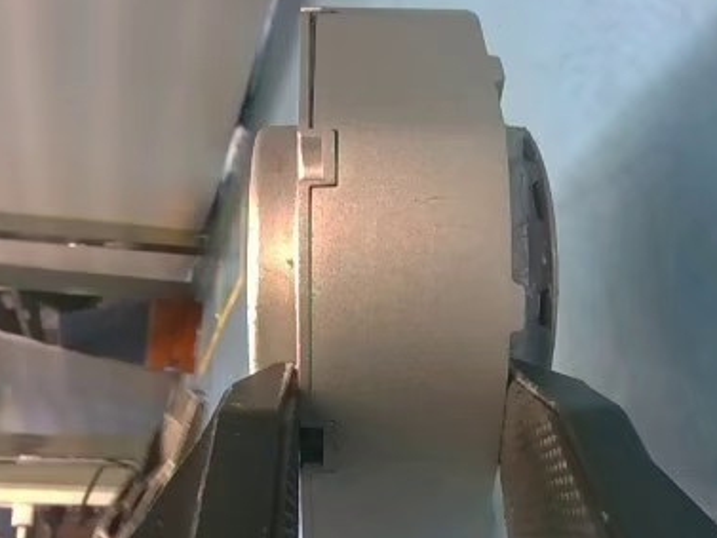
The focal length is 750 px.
The camera is separated from pixel [695, 367] by 143 millimetres.
The camera is separated from pixel [499, 457] by 94 millimetres.
The camera is separated from pixel [647, 109] by 165 millimetres.
The camera is separated from pixel [232, 181] by 841 millimetres.
